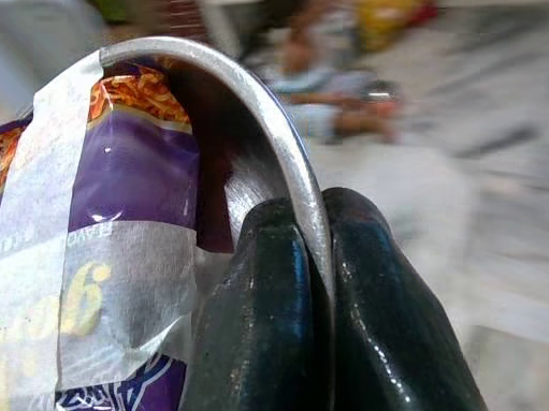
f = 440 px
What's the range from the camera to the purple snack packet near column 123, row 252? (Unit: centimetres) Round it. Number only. 10
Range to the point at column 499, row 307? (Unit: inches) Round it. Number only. 34
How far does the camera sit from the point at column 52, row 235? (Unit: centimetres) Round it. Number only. 11
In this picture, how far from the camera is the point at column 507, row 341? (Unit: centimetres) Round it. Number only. 83
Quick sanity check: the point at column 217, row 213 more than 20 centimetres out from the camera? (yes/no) No
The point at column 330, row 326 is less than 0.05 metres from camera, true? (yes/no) No
